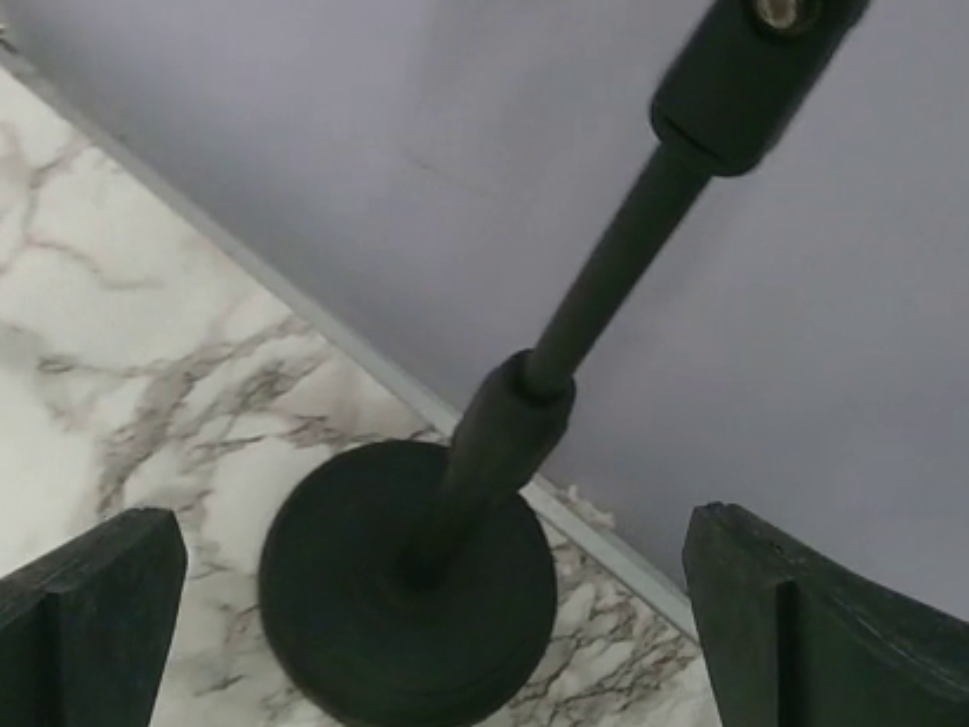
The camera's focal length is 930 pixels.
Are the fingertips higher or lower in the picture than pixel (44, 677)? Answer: higher
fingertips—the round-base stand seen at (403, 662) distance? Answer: 18.2 cm
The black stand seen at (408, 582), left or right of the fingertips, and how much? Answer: left: 1.5 cm
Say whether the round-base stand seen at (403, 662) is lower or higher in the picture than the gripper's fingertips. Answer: lower
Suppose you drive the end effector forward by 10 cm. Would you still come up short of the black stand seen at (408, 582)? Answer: no
